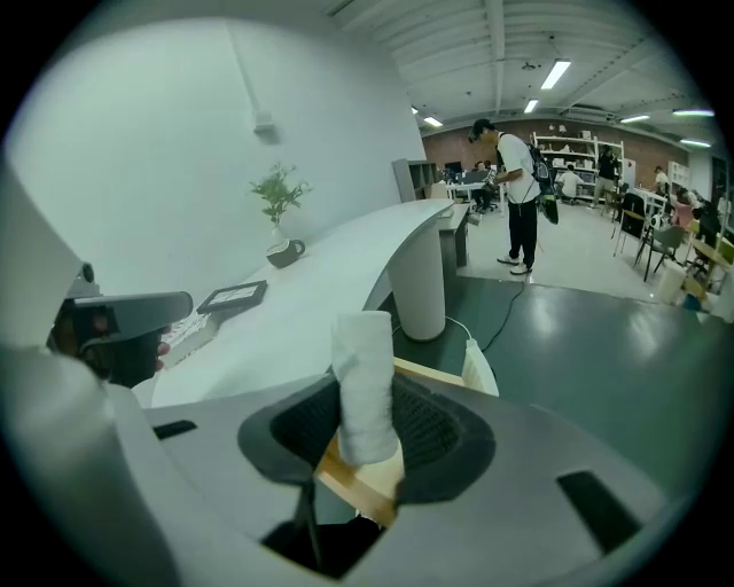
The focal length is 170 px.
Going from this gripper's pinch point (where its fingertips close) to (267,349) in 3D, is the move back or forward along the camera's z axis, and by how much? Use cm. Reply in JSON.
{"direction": "forward", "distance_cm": 10.8}

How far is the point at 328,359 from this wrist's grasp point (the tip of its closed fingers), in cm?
7.7

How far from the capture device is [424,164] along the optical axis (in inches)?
56.66

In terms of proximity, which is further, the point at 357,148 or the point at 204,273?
the point at 357,148

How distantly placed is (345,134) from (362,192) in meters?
0.377

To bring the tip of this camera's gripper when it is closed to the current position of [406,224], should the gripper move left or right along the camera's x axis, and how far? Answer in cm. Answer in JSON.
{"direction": "right", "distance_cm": 13.4}

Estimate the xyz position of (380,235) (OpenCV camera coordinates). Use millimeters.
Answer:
(42, -159, 485)

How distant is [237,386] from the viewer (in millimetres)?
169

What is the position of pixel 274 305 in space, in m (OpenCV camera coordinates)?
(-0.180, 0.029, 0.319)

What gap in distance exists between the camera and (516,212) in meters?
1.278

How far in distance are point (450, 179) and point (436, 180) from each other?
2.240 meters

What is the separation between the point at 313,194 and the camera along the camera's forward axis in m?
0.758

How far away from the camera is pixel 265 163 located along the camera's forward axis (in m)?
0.556

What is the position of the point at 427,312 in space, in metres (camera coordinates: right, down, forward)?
(0.326, 0.115, 0.885)

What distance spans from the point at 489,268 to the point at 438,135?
171.76 inches

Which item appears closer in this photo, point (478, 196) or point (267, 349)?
point (267, 349)

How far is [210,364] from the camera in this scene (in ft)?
0.722

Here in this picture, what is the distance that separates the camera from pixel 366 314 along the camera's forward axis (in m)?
0.098

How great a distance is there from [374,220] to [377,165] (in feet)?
2.400

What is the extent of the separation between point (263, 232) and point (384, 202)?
0.903 metres

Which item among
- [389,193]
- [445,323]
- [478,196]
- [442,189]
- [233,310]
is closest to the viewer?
[233,310]

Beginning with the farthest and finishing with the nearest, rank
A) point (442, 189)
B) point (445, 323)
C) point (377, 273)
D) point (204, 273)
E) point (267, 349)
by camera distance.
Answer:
point (442, 189), point (445, 323), point (204, 273), point (377, 273), point (267, 349)

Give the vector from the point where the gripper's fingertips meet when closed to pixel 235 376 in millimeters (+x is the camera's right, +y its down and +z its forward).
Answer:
(-166, 61, 78)

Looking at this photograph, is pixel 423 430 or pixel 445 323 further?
pixel 445 323

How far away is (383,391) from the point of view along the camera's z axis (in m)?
0.090

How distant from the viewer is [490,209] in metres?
3.346

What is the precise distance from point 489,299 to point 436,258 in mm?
687
